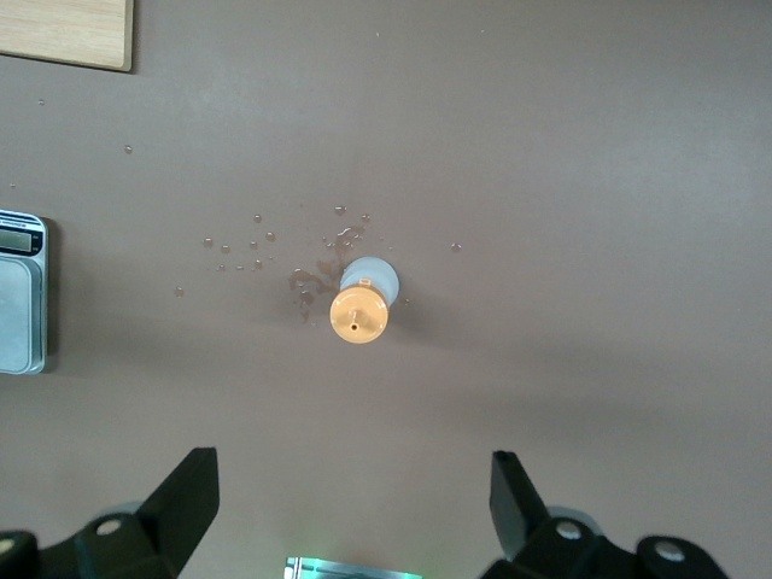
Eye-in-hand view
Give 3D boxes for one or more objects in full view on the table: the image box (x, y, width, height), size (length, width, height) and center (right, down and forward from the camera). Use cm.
bottle with orange cap: [331, 257, 68, 87]; [6.1, 5.7, 17.2]; [-1.7, 0.3, 49.4] cm

